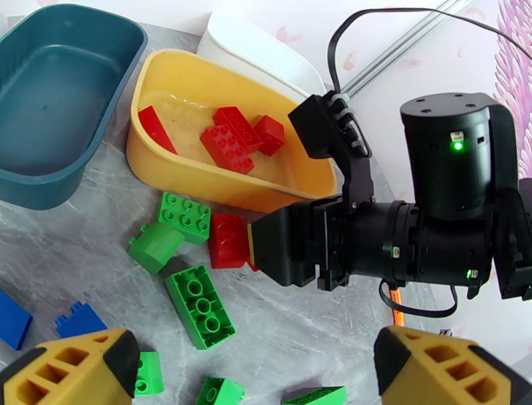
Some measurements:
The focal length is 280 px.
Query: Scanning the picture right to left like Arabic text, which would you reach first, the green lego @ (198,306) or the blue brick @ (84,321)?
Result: the green lego
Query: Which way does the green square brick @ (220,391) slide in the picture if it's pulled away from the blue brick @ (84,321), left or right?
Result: right
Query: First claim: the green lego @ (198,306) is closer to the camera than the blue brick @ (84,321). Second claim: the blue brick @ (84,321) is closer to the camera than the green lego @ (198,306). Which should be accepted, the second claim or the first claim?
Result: the second claim
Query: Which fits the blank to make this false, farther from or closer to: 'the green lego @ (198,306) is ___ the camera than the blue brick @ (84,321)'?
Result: closer to
